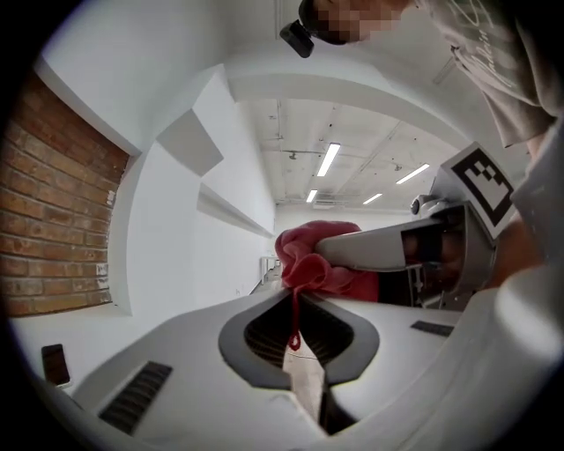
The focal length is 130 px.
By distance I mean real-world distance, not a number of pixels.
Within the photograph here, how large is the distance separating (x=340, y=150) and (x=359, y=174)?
1.382 meters

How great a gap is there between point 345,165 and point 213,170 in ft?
11.418

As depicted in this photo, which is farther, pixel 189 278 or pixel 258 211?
pixel 258 211

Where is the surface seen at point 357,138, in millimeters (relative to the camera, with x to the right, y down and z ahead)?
(1376, -1795, 2476)

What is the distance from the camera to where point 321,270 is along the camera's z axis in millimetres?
103

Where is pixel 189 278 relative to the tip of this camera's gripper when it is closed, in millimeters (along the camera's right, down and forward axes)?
(-602, 279, 499)

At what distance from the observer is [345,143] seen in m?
2.643

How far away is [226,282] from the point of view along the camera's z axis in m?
1.445

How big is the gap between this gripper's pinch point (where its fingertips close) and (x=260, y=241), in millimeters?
3472

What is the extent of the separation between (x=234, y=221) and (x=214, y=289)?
0.950m

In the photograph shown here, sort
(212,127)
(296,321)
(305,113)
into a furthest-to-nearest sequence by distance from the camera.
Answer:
(305,113)
(212,127)
(296,321)

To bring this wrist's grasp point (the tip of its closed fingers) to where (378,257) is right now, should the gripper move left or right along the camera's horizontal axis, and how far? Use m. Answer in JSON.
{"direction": "right", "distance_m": 0.048}

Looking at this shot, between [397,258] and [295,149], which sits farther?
[295,149]

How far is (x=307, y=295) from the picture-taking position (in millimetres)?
91

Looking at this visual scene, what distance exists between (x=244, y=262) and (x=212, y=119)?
2079mm

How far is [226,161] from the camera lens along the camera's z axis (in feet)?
3.827

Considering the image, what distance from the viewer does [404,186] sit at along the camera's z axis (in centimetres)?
411.2

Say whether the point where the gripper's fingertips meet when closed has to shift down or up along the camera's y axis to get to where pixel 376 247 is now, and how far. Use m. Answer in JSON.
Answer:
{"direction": "up", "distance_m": 0.036}

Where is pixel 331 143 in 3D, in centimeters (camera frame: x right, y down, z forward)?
(68.2, -141.5, 217.4)

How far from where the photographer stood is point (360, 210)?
5.390 metres

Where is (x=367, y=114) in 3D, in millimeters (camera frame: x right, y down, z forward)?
(1336, -1942, 1838)

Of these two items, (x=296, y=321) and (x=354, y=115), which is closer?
(x=296, y=321)

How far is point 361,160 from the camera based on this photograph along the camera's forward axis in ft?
10.547

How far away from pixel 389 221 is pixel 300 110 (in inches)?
216.28

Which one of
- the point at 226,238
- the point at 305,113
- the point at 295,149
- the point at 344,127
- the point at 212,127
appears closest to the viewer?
the point at 212,127

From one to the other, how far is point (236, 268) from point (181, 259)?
1.340 m

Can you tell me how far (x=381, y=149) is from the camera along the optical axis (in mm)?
2715
